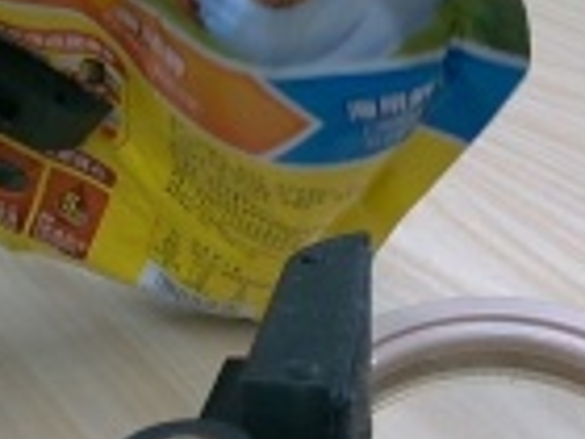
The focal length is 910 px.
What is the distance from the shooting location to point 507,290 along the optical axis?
0.294 m

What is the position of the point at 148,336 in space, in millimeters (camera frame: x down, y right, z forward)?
(36, -43, 289)

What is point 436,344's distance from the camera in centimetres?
15.3

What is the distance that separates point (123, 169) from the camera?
0.233m

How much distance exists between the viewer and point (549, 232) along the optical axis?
315mm

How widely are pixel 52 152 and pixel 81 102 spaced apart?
21 mm

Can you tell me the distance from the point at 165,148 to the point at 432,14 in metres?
0.082

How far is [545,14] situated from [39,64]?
306 millimetres

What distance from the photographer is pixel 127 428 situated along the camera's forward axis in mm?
261

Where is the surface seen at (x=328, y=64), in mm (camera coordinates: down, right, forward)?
(-27, 7, 162)

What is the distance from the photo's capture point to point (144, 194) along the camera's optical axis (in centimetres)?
23.4

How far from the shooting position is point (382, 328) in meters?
0.153

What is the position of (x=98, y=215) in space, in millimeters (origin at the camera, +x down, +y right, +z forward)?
(-1, -49, 244)

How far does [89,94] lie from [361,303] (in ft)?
0.464

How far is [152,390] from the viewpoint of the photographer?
0.891 feet

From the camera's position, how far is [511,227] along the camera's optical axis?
0.318m
